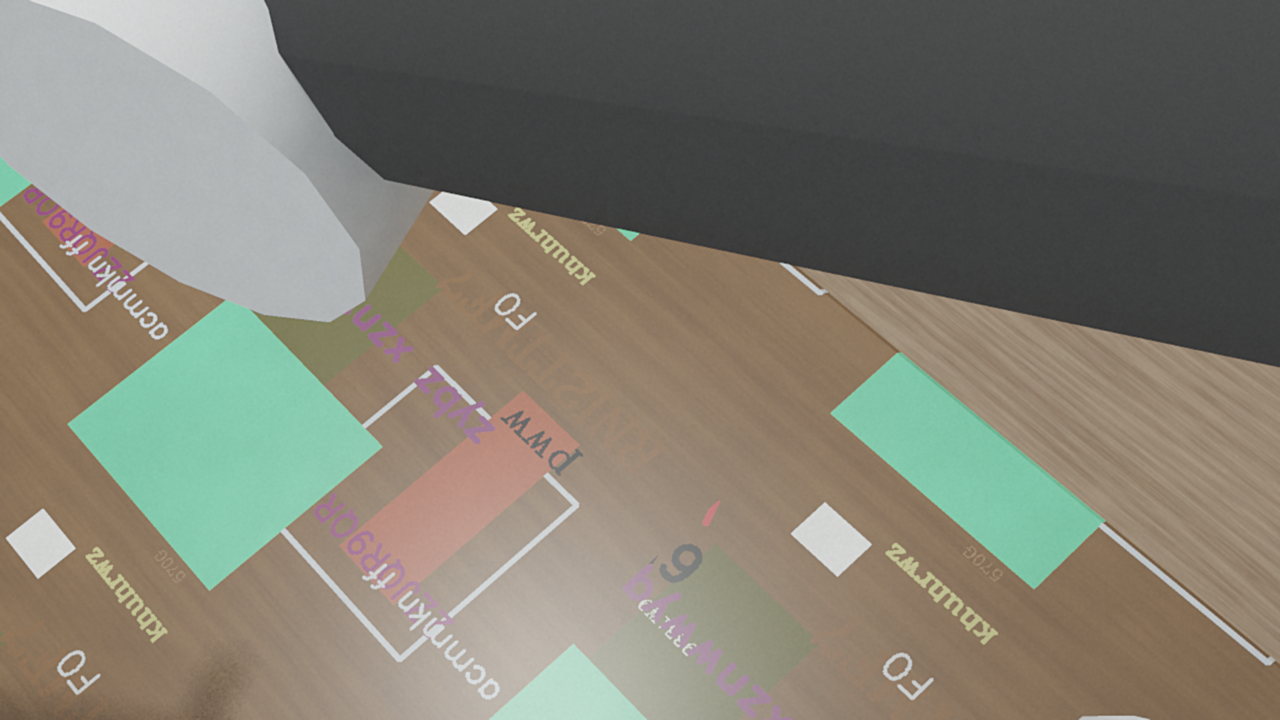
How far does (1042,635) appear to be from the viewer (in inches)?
22.11

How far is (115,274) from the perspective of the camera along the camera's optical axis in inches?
26.56

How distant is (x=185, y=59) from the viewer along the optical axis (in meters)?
0.23

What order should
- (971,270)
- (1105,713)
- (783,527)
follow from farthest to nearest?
(783,527) > (1105,713) > (971,270)

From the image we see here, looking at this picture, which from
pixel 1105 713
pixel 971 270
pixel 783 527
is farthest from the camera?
pixel 783 527

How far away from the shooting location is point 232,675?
0.59 meters

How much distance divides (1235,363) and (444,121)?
1246mm

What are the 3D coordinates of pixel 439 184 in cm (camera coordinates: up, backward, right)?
(2.4, -24.3, -2.7)

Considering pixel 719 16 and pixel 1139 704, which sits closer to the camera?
pixel 719 16

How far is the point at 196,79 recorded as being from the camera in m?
0.23

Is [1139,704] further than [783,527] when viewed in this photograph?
No

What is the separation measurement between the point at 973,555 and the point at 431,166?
0.38 m

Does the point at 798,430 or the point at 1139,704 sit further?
the point at 798,430

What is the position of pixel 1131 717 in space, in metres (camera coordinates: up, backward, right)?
(-0.080, -0.403, 0.110)

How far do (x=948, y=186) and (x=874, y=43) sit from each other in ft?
0.05

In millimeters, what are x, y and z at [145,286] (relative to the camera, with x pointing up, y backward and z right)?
(27, -670, -184)

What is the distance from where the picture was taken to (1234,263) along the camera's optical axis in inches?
6.05

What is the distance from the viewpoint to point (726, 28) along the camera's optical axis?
0.18 m

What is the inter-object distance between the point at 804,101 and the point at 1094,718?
274 mm

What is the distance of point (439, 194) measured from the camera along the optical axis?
67.4 centimetres

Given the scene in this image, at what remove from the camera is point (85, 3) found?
232mm
